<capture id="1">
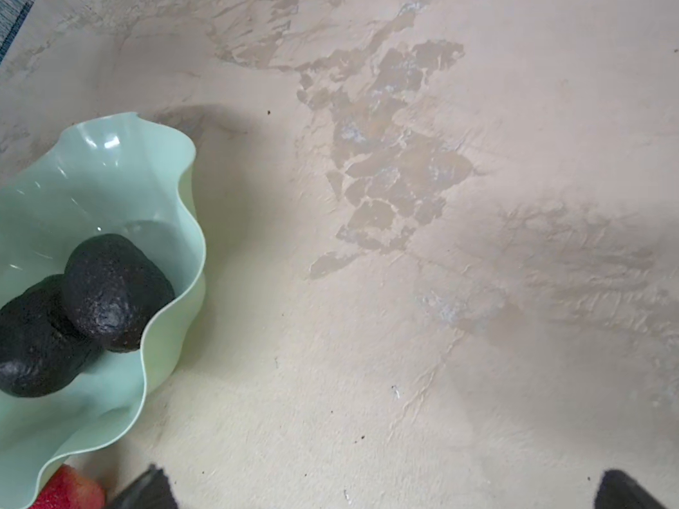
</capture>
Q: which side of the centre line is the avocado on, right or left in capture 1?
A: Left.
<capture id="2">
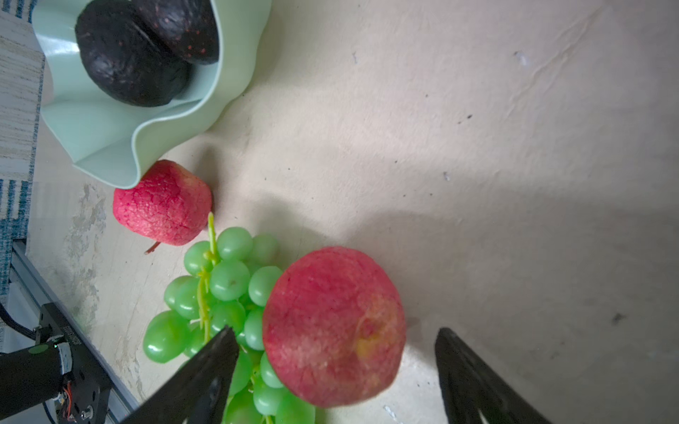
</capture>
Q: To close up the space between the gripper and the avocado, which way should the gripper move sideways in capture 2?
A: Left.
